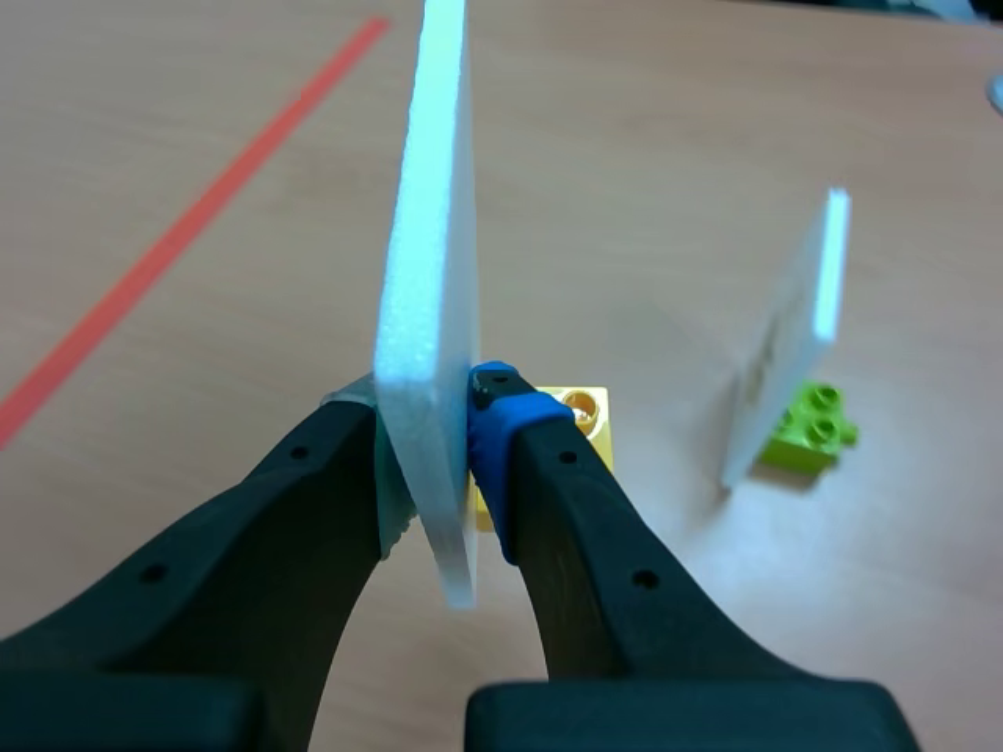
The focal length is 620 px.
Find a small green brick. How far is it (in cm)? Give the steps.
Pixel: (809, 437)
Endpoints: (793, 470), (841, 395)
Size in the image = √((841 - 793)² + (470 - 395)²) = 89 px
True size ≈ 3.5 cm
Distance = focal length × true size / size in the image = 620 × 3.5 / 89 = 24.4 cm
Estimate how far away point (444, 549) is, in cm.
11.7
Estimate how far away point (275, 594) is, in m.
0.08
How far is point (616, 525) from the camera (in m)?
0.07
